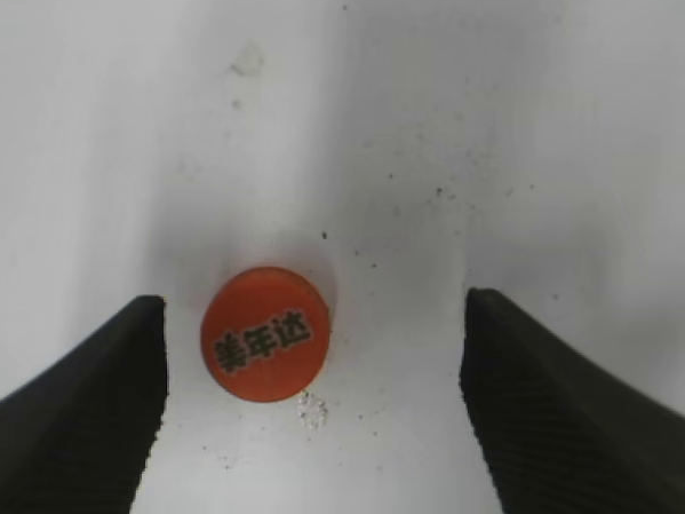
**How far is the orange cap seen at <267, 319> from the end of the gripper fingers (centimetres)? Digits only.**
1

